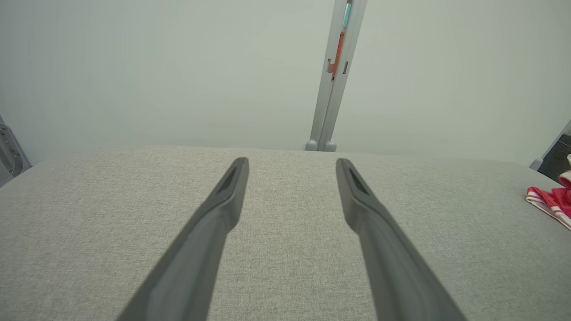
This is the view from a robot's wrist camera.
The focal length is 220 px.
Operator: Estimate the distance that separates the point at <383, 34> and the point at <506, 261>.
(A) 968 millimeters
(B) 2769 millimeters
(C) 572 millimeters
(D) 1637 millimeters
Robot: C
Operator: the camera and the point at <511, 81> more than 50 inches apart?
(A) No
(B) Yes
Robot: A
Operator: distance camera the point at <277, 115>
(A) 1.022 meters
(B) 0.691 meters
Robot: B
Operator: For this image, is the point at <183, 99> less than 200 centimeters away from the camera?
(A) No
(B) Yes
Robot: B
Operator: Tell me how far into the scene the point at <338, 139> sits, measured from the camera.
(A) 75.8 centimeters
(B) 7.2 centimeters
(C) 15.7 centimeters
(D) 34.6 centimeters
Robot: A
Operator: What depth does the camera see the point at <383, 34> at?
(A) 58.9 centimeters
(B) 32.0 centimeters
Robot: A
